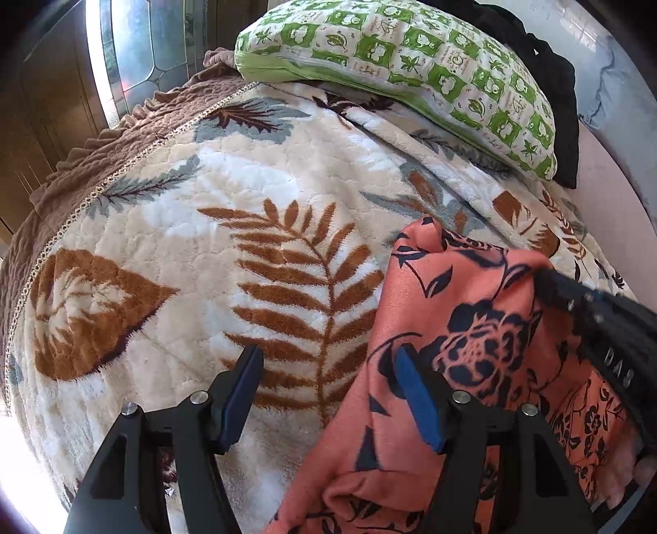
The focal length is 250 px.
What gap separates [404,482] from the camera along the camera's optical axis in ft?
0.271

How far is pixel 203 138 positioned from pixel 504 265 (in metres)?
0.293

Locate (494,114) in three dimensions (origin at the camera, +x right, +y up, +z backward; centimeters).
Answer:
(20.6, 20.8, -20.8)

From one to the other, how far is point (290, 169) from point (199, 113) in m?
0.175

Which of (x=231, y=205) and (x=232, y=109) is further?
(x=232, y=109)

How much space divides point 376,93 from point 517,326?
317 mm

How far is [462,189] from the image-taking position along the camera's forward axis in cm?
22.4

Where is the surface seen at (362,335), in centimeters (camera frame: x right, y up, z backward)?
(2.1, -3.2, -14.9)

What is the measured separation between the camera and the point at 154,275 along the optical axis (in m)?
0.140

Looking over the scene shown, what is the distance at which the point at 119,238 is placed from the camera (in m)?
0.145

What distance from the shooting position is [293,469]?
0.340 feet

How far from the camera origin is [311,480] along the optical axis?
8.9 centimetres

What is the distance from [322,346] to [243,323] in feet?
0.154

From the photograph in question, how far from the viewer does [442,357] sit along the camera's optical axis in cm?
11.5

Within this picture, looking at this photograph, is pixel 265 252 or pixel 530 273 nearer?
pixel 530 273

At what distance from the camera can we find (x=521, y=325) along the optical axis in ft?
0.349

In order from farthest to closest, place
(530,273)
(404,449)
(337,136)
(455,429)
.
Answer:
(337,136), (530,273), (404,449), (455,429)

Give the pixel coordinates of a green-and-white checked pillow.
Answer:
(411, 58)
